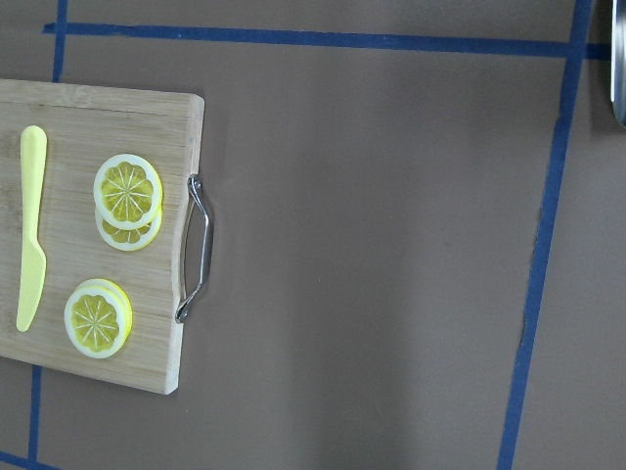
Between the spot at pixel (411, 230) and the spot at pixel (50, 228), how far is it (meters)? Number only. 0.30
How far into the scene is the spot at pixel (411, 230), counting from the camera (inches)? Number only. 13
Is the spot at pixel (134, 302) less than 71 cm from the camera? Yes
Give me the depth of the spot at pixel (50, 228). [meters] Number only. 0.38
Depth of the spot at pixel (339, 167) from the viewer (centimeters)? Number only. 34
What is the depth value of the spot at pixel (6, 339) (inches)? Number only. 16
